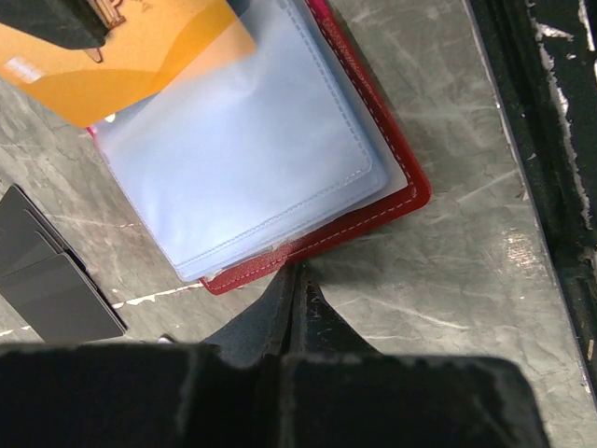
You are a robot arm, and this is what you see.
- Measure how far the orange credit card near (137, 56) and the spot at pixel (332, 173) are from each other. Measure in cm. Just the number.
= 6.5
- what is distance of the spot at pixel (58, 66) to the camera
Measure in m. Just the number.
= 0.123
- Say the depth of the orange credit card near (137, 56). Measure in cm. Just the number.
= 11.7
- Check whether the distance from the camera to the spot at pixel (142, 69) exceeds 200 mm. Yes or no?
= No
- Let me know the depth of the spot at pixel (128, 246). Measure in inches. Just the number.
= 7.4
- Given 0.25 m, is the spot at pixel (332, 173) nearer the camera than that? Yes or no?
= Yes
